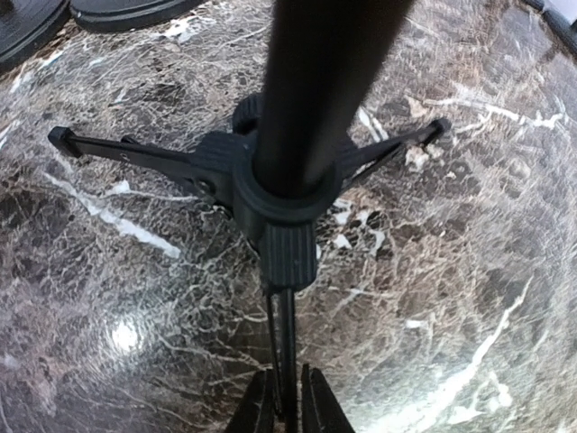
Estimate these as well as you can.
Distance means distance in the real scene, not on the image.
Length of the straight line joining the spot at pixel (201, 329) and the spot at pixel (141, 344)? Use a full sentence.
In the real scene, the spot at pixel (201, 329) and the spot at pixel (141, 344) are separated by 1.0 in, point to point.
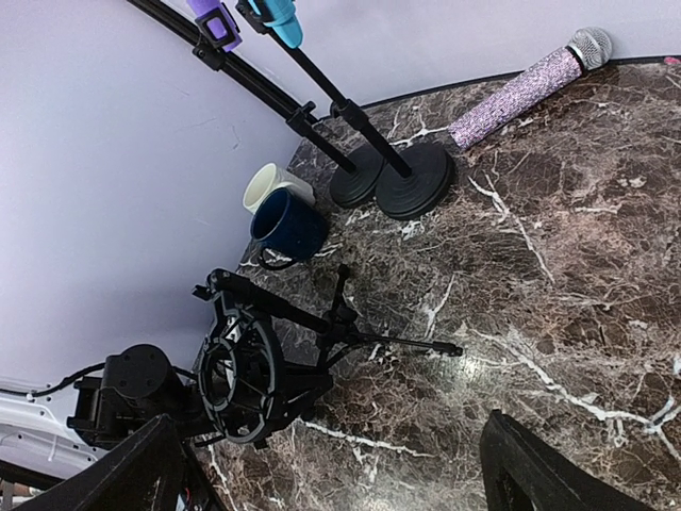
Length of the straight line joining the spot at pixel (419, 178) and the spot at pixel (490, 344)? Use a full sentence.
In the real scene, the spot at pixel (419, 178) and the spot at pixel (490, 344) are separated by 8.6 in, point to point.
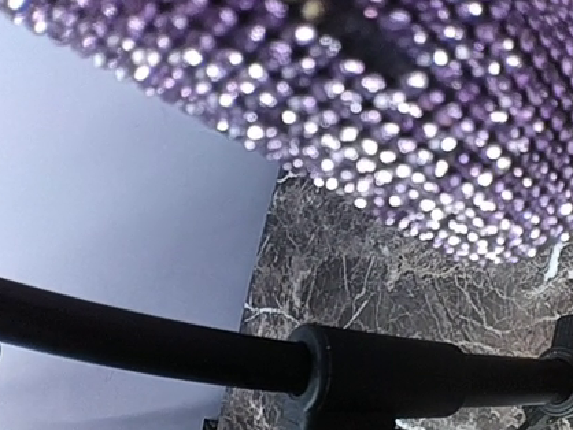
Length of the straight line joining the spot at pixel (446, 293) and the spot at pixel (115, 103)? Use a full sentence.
In the real scene, the spot at pixel (446, 293) and the spot at pixel (115, 103) are separated by 18.6 in, point to point.
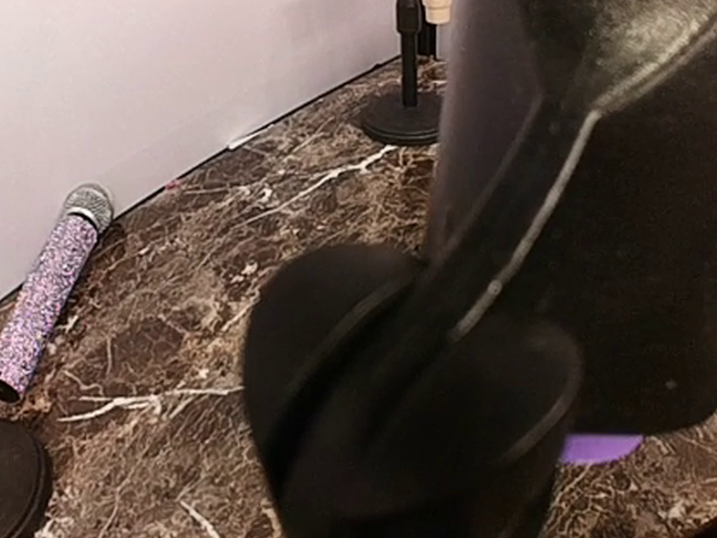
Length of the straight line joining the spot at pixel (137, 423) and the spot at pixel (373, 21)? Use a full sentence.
In the real scene, the spot at pixel (137, 423) and the spot at pixel (373, 21) are separated by 24.0 in, point to point.
